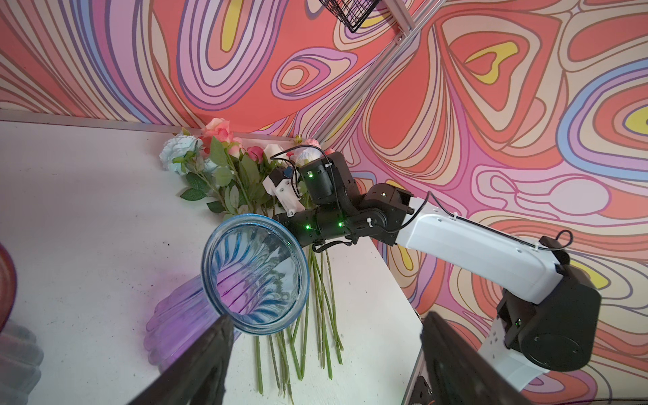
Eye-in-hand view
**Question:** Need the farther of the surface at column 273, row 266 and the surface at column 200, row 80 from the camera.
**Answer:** surface at column 200, row 80

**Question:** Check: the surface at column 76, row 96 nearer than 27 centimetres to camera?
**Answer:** no

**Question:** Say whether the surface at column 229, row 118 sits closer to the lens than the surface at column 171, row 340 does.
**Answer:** no

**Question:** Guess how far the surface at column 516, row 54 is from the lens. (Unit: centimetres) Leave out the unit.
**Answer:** 54.7

